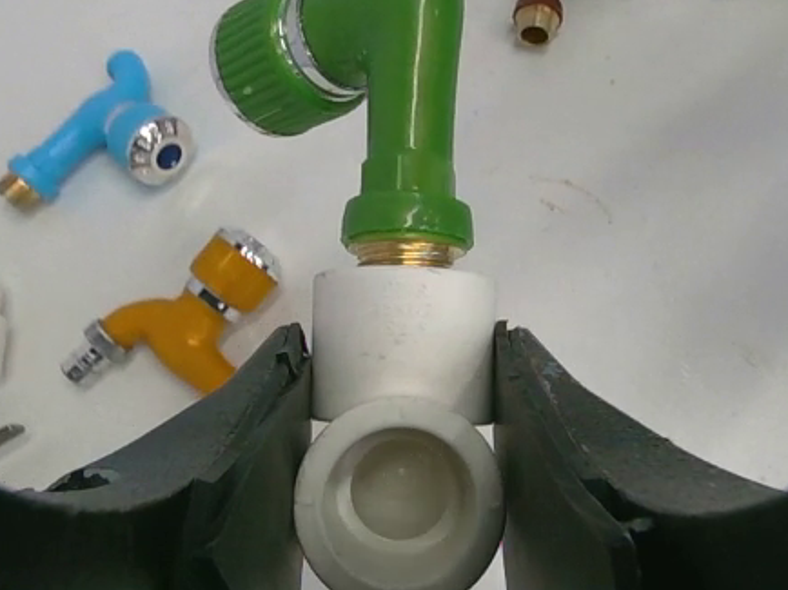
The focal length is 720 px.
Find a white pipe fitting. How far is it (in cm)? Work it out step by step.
Pixel: (398, 485)
Edge pixels: (316, 440), (485, 440)
Apparent span = 485 − 316 = 169 px
Actual span ≈ 2.8 cm
Distance from the camera = focal length × actual span ÷ apparent span = 720 × 2.8 ÷ 169 = 11.9 cm
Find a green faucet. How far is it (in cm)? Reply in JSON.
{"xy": [316, 42], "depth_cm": 16.5}
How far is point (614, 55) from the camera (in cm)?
39.8
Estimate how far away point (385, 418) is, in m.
0.117
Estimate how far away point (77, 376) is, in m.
0.330
